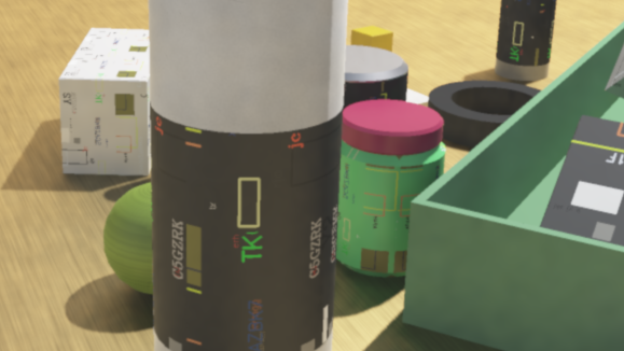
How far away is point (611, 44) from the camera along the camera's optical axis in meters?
0.97

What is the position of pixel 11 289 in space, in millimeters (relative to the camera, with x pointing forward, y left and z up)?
(671, 175, -66)

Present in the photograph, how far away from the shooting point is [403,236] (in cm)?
68.3

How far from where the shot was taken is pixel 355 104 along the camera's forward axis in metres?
0.70

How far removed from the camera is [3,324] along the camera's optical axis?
63.3 centimetres

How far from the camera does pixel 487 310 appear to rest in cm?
61.8

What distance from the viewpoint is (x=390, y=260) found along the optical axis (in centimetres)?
68.8

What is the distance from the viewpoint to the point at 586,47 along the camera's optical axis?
121.5 cm

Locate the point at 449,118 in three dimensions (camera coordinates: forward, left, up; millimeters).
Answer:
(921, -113, 46)

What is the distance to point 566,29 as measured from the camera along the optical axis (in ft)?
4.22
